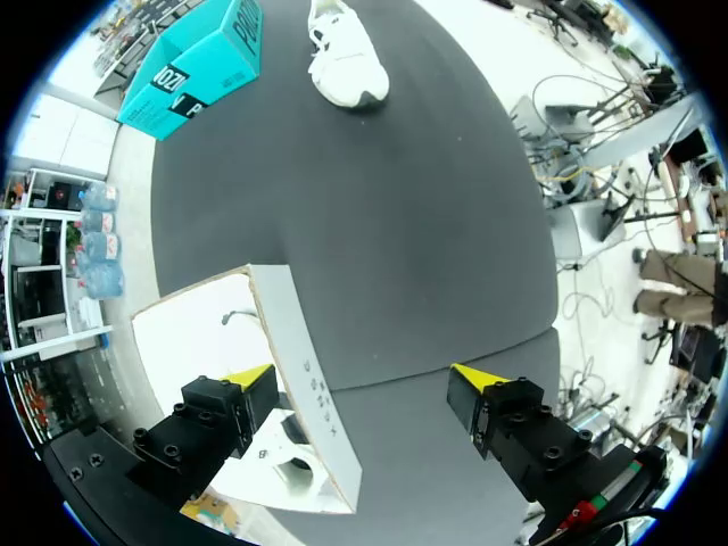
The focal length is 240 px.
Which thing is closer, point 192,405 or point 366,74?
point 192,405

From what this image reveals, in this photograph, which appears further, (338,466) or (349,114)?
(349,114)

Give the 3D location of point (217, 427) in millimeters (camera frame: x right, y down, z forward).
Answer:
(-47, 47, 56)

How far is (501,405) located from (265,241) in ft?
1.09

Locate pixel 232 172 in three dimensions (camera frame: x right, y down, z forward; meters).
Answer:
(-0.216, -0.175, 0.322)

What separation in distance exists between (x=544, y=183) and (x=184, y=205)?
1269mm

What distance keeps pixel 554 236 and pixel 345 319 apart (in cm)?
104.6

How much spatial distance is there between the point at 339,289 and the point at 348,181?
0.481ft

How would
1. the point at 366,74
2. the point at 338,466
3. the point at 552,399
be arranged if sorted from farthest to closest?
the point at 552,399, the point at 338,466, the point at 366,74

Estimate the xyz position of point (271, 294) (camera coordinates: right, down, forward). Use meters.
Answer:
(-0.103, 0.016, 0.251)

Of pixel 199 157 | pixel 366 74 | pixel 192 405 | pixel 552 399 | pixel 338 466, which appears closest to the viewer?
pixel 192 405

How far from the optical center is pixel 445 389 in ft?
1.02

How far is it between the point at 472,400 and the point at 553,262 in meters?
0.32

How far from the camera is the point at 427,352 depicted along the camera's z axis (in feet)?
1.01

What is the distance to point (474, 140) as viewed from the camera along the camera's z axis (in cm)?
28.6

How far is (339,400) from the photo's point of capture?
32.4 centimetres

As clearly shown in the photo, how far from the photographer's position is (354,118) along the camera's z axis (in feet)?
0.98

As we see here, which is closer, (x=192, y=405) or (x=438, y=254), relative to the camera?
(x=192, y=405)

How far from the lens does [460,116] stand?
11.22 inches

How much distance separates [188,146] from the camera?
0.33 m

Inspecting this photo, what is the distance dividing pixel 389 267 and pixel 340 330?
10.6cm

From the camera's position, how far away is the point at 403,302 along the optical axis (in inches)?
12.13

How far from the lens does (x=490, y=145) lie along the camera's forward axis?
0.28m
